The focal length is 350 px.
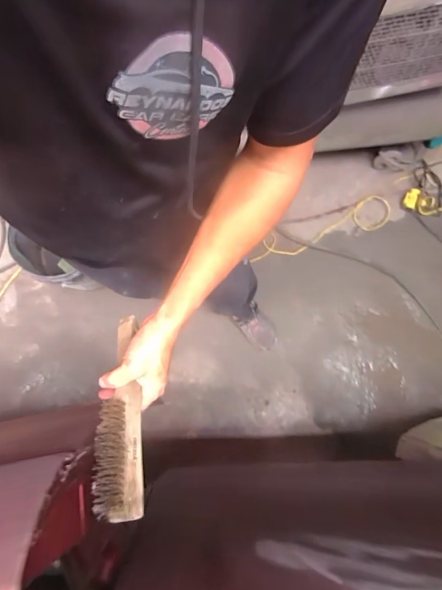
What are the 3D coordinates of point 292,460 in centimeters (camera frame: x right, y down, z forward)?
(25.3, 58.6, 124.3)

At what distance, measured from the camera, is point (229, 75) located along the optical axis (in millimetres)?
226

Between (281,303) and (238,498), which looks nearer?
(238,498)

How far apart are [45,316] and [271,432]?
975 millimetres

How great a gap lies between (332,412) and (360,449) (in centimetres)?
14.6

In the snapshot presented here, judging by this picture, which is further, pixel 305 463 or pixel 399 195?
pixel 399 195

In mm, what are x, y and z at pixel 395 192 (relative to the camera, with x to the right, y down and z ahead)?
(709, -415, 1418)

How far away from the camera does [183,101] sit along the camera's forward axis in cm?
23.2

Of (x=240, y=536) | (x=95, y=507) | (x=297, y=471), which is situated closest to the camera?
(x=95, y=507)

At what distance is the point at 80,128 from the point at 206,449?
1.238 m

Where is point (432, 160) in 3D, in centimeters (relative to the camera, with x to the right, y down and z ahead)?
(86.2, -54.8, 142.4)

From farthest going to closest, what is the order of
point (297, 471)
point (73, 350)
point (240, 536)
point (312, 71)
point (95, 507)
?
point (73, 350), point (297, 471), point (240, 536), point (95, 507), point (312, 71)

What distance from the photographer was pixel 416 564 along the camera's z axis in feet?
1.418

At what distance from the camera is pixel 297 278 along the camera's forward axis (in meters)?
1.382

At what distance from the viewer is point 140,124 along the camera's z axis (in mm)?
238

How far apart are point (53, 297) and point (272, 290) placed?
877 millimetres

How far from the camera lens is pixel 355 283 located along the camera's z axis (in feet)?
4.476

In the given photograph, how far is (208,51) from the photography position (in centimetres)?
20.5

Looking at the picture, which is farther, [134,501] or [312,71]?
[134,501]

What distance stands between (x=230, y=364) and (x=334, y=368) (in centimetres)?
38.8

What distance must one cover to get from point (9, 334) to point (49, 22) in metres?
1.415

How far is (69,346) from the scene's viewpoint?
1.347 meters

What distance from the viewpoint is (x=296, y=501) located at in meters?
1.160
